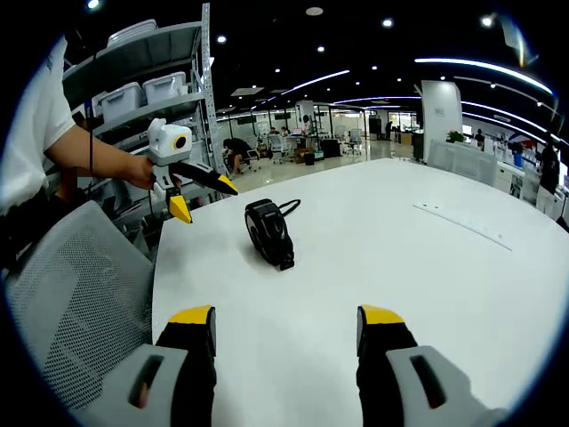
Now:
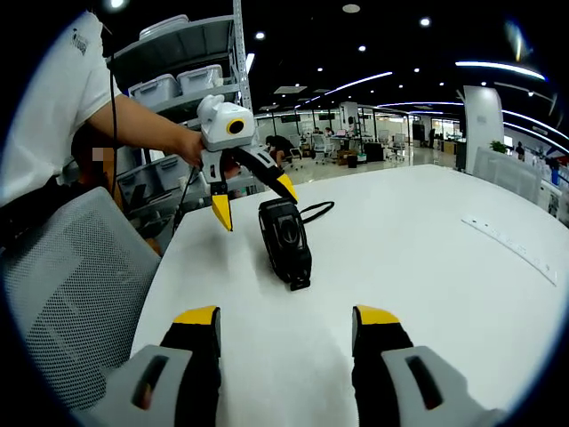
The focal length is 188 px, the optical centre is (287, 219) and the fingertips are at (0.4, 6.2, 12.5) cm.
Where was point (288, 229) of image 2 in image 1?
[274, 223]
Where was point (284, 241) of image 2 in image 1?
[272, 232]
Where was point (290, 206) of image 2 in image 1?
[272, 205]
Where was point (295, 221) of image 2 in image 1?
[278, 216]
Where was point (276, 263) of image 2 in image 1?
[266, 251]
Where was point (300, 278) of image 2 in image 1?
[287, 259]
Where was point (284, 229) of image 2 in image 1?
[271, 222]
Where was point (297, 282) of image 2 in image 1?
[284, 263]
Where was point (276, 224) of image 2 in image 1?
[263, 220]
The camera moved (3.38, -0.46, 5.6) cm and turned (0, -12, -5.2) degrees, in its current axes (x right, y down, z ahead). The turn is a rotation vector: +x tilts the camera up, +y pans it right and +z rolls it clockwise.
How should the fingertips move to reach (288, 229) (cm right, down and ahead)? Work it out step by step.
Match in image 1: (274, 223)
Lens distortion: small
With the camera's turn undone = (274, 223) rotated by (0, 12, 5.2) degrees = (313, 224)
Parallax in x = 313 - 288 = 25 px
Pixels from centre = 313 - 287 = 26 px
Depth = (focal length * move right - pixels from centre * move ahead) / parallax = (188 * 3.38 - 26 * 5.6) / 25 = (635.44 - 145.6) / 25 = 489.84 / 25 = 19.6 cm
Right of the camera = (x - centre x) * depth / focal length = (288 - 287) * 19.6 / 188 = 0.1 cm
Down from the camera = (y - centre y) * depth / focal length = (229 - 219) * 19.6 / 188 = 1.0 cm
From the fingertips = (right, down, depth) - fingertips = (0.1, 1.0, 19.6) - (0.4, 6.2, 12.5) = (-0.3, -5.2, 7.1) cm
If I closed now, would that point be between the fingertips? no
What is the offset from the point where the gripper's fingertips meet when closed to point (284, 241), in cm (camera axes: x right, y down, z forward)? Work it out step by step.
Match in image 1: (272, 232)
Lens distortion: small
With the camera's turn undone = (272, 232) rotated by (0, 12, 5.2) degrees = (310, 232)
Parallax in x = 310 - 284 = 26 px
Pixels from centre = 310 - 287 = 23 px
Depth = (focal length * move right - pixels from centre * move ahead) / parallax = (188 * 3.38 - 23 * 5.6) / 26 = (635.44 - 128.8) / 26 = 506.64 / 26 = 19.5 cm
Right of the camera = (x - centre x) * depth / focal length = (284 - 287) * 19.5 / 188 = -0.3 cm
Down from the camera = (y - centre y) * depth / focal length = (241 - 219) * 19.5 / 188 = 2.3 cm
From the fingertips = (right, down, depth) - fingertips = (-0.3, 2.3, 19.5) - (0.4, 6.2, 12.5) = (-0.7, -3.9, 7.0) cm
If I closed now, would that point be between the fingertips? no
